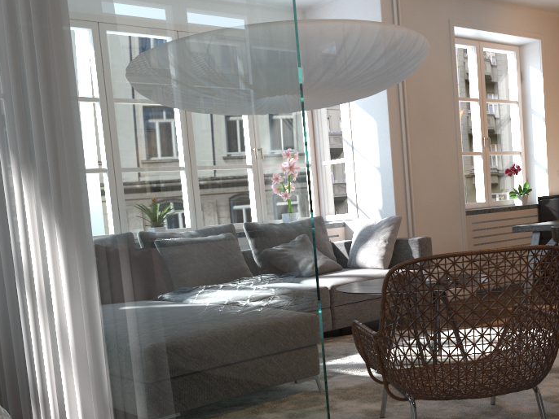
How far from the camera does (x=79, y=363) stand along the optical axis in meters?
2.50

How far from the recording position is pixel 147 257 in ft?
7.92

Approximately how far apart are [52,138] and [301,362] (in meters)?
1.39

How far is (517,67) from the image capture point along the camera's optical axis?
7.82 m

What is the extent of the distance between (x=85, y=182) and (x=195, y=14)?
79 centimetres

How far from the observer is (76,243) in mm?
2530

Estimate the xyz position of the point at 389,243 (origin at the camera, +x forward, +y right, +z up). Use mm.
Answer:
(5563, 846, -265)

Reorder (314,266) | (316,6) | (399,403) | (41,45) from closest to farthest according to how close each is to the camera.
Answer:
(314,266)
(41,45)
(399,403)
(316,6)

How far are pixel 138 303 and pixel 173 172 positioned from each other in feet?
1.72

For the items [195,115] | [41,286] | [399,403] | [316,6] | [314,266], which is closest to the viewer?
[314,266]

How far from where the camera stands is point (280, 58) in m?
1.81

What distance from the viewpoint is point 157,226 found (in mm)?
2343

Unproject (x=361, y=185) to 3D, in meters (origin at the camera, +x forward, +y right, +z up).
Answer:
(6.46, 0.73, 0.21)

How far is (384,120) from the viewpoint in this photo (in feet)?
20.4

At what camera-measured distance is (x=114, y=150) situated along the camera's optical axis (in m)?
2.54

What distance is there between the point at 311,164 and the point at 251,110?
16.3ft

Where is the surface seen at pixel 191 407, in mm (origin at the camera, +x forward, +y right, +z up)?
(2259, -284, -633)

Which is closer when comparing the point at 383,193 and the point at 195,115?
the point at 195,115

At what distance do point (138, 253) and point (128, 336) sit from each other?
331mm

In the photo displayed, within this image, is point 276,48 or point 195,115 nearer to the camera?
point 276,48

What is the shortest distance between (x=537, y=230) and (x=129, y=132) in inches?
144

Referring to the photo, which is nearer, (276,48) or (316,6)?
(276,48)

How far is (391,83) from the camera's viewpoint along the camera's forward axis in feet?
11.8
